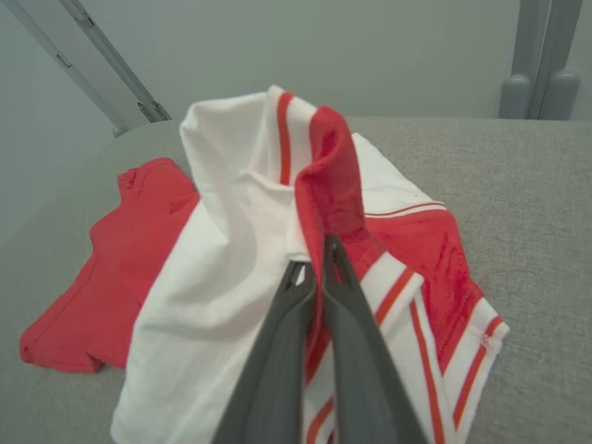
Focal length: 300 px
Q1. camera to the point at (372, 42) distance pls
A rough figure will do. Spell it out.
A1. fifty-one centimetres

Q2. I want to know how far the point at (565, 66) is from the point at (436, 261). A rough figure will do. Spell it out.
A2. forty-six centimetres

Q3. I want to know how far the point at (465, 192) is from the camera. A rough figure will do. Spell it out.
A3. twenty centimetres

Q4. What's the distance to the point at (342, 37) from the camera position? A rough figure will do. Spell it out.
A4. fifty-two centimetres

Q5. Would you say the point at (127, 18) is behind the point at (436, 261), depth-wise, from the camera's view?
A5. yes

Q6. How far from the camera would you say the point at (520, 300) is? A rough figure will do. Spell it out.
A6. fourteen centimetres

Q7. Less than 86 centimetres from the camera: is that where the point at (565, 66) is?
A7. yes

